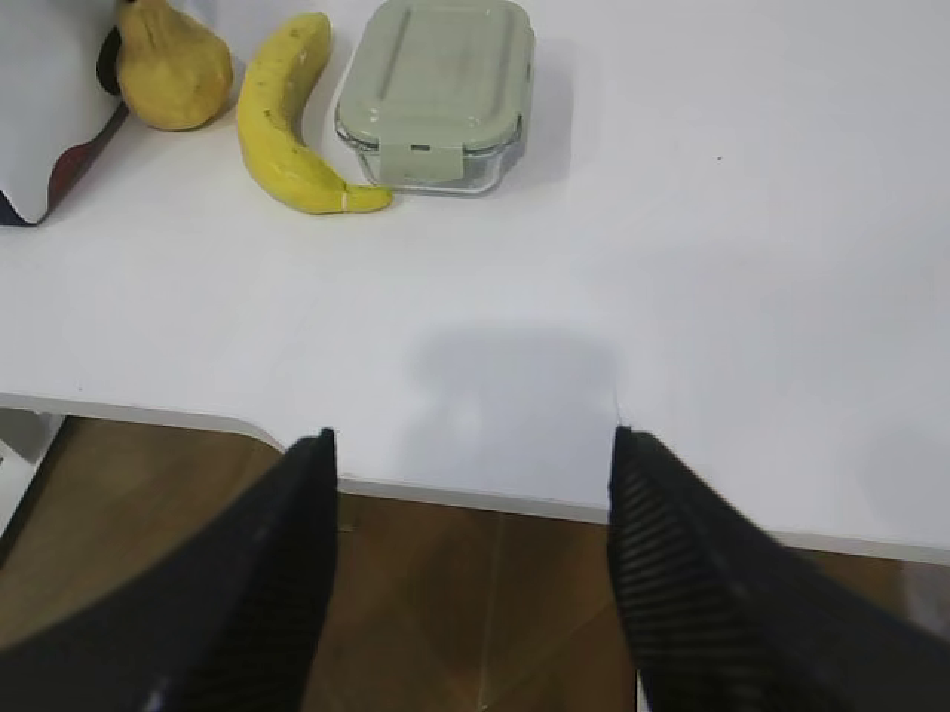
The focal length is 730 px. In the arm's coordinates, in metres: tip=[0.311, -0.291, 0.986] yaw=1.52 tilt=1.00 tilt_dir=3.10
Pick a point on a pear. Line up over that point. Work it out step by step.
Pear: pixel (171, 67)
Where the gripper would land: (474, 670)
Offset right in the picture ≈ -0.177 m
Offset up in the picture ≈ 0.333 m
Picture right, in the arm's axes = (cos(yaw), sin(yaw)) = (cos(1.52), sin(1.52)) = (0.051, 0.999)
Picture up, in the arm's axes = (-sin(yaw), cos(yaw)) = (-0.999, 0.051)
Move = offset right × picture right + offset up × picture up = -0.177 × (0.051, 0.999) + 0.333 × (-0.999, 0.051) = (-0.342, -0.160) m
New position = tip + move = (0.311, -0.291) + (-0.342, -0.160) = (-0.031, -0.451) m
Distance to move = √((-0.342)² + (-0.160)²) = 0.378 m
Lined up to begin with (within 0.02 m)? 0.378 ≥ 0.02, so no
